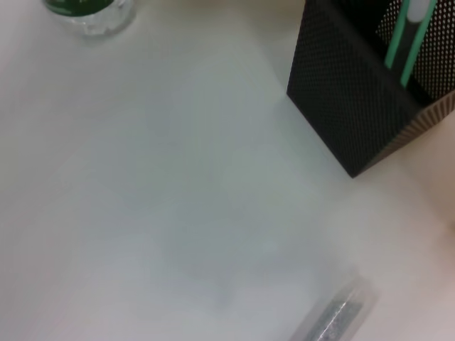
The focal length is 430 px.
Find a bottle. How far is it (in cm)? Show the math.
Position in the image: (86, 17)
Endpoints: (57, 18), (132, 18)
Size in pixels = 132 - 57 = 75 px
Actual size ≈ 5.0 cm
Distance = focal length * actual size / size in pixels = 430 * 5.0 / 75 = 28.7 cm
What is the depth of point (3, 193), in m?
0.28
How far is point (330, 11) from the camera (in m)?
0.17
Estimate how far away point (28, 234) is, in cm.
26.8
